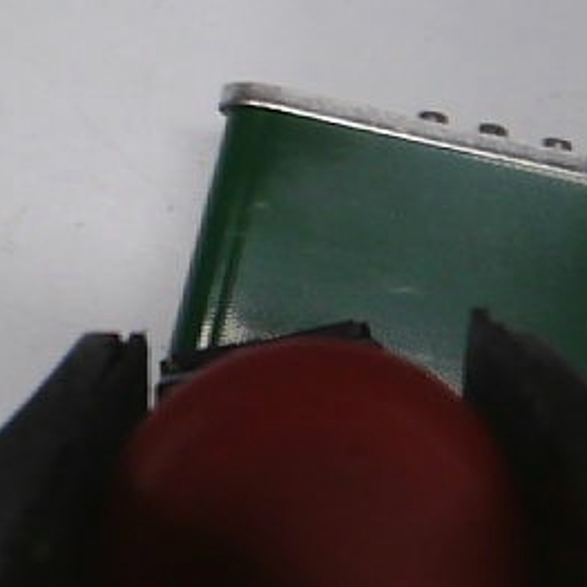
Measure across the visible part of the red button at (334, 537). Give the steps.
True span ≈ 3.8 cm
Edges: (106, 537), (521, 537)
Apparent span = 521 − 106 = 415 px
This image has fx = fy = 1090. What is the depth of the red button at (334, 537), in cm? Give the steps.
Depth = focal length × true span ÷ apparent span = 1090 × 3.8 ÷ 415 = 10.0 cm
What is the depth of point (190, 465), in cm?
10.0
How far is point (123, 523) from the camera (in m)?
0.100
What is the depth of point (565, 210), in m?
0.232
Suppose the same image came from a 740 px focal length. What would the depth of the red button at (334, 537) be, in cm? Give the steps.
Depth = focal length × true span ÷ apparent span = 740 × 3.8 ÷ 415 = 6.8 cm
